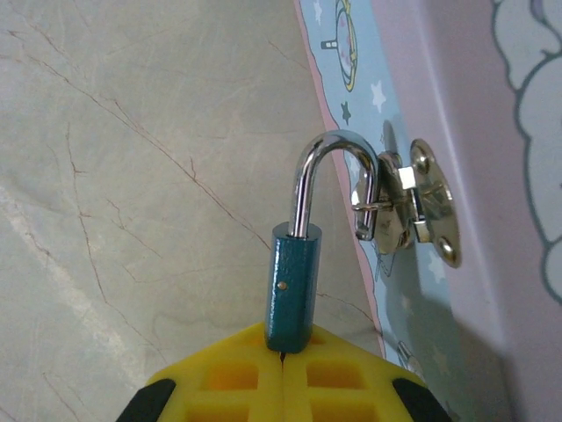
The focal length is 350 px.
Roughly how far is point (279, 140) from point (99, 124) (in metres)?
0.06

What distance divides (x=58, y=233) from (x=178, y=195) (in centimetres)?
4.2

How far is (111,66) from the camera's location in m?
0.12

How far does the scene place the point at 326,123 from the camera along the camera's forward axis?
0.12 metres

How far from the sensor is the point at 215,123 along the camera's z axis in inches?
4.67

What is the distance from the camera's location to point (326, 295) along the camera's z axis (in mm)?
122

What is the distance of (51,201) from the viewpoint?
0.11 meters

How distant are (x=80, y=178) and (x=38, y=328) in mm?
52

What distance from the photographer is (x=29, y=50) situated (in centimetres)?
11.4

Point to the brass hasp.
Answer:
(423, 208)

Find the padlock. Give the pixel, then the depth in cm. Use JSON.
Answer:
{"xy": [293, 290], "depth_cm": 7.1}

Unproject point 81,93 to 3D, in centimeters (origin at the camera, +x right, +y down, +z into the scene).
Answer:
(-6.6, -4.0, 11.5)

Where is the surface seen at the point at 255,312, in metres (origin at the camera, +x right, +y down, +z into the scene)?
(-0.008, 0.035, 0.120)

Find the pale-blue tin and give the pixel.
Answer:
[351, 83]

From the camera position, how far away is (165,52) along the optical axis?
4.61 inches

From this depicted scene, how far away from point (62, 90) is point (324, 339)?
4.49 inches

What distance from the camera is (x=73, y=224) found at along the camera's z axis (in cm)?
11.5
